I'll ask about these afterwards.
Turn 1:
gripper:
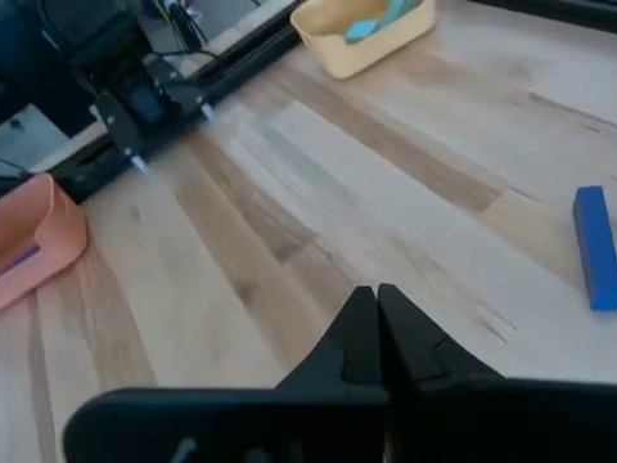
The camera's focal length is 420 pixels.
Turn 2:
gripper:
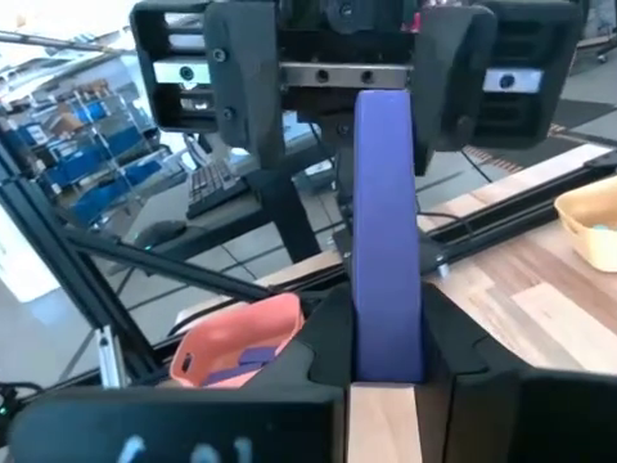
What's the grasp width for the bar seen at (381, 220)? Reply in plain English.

That'd be about 0.015 meters.

